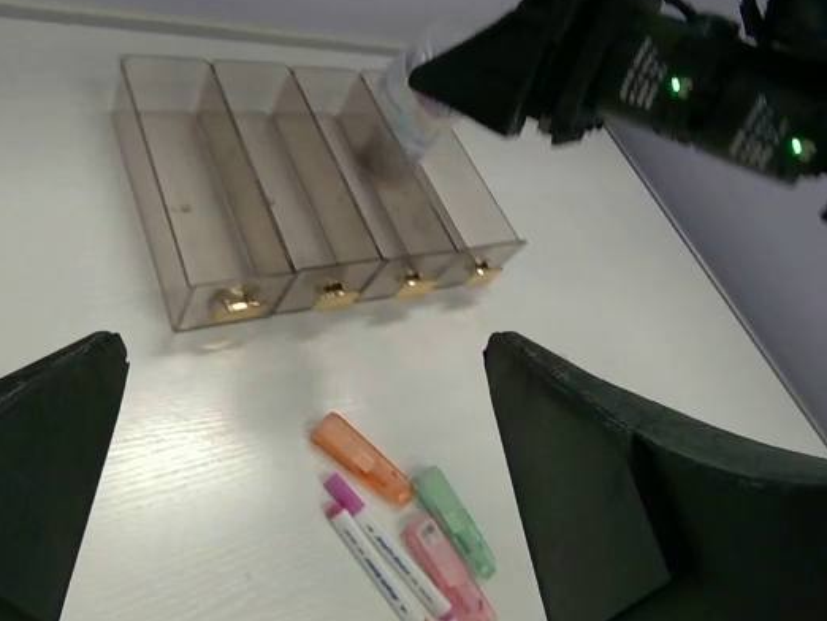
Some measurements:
> What's the along-axis gap between the gripper tips and the pink case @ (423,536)?
4.7 centimeters
> fingertips to the marker @ (434,601) under 70 centimeters?
yes
> How far sideways must you move the gripper to be aligned with the pink case?
right 7.2 centimeters
